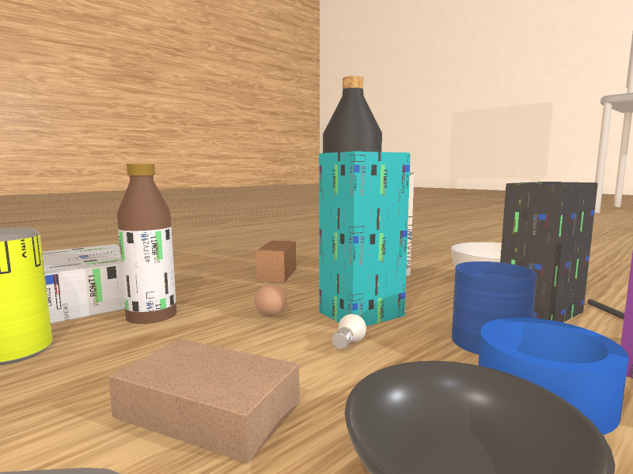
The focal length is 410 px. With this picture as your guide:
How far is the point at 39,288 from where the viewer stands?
39.7cm

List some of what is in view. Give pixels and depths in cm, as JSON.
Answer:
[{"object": "bulb", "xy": [349, 331], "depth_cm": 40.5}, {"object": "box", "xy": [551, 241], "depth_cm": 44.1}]

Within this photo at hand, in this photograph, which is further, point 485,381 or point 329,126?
point 329,126

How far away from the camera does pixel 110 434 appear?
0.280 meters

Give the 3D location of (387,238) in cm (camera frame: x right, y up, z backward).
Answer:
(8.2, -0.2, -46.8)

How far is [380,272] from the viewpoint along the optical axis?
0.470 m

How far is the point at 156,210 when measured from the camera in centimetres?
46.8

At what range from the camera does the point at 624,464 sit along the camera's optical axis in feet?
0.822

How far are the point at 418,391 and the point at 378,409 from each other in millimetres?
39

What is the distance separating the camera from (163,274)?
48.2cm

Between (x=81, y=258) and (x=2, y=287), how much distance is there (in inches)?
7.32

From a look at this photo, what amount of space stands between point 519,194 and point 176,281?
1.684 ft

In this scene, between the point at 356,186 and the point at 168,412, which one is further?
the point at 356,186

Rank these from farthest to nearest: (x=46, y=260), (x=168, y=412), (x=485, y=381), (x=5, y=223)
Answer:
(x=5, y=223) > (x=46, y=260) > (x=485, y=381) > (x=168, y=412)

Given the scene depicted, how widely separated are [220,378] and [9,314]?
23.3 cm

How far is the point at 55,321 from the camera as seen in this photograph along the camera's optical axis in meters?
0.483

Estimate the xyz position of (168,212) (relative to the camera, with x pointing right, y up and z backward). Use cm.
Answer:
(-17.7, 2.9, -48.7)

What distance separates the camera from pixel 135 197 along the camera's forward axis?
1.517 ft
